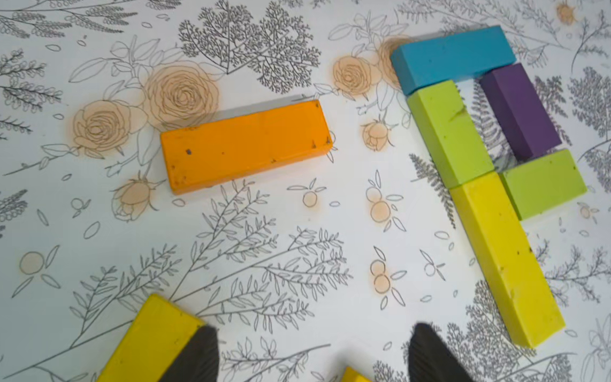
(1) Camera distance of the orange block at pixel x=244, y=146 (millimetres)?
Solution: 187 millimetres
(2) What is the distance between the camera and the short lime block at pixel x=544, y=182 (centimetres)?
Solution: 23.1 centimetres
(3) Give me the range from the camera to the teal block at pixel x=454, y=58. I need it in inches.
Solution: 9.2 inches
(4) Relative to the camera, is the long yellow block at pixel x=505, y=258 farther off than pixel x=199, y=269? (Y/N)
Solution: Y
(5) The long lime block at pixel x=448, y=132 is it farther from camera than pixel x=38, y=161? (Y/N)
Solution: Y
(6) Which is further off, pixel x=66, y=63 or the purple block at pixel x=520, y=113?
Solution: the purple block at pixel x=520, y=113
